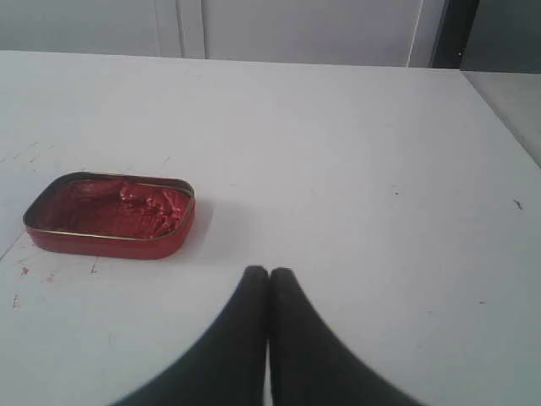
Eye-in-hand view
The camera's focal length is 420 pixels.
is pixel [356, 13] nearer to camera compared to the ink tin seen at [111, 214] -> No.
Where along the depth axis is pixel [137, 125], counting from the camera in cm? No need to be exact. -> 51
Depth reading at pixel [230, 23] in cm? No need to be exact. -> 75
